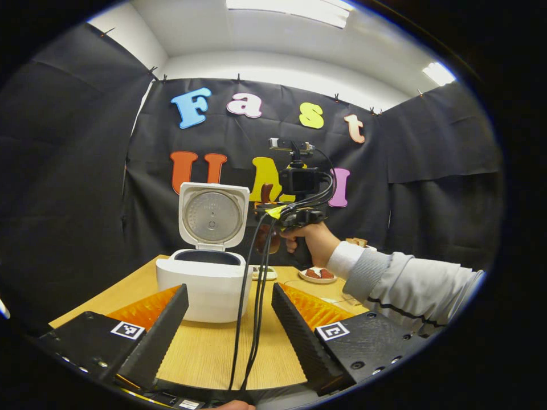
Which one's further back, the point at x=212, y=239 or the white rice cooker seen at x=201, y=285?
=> the point at x=212, y=239
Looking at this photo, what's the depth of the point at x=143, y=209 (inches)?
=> 33.7 in
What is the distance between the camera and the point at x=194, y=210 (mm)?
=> 574 mm
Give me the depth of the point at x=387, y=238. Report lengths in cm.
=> 107.7 cm
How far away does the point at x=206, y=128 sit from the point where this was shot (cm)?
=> 96.2 cm
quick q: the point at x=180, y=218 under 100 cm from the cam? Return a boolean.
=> true
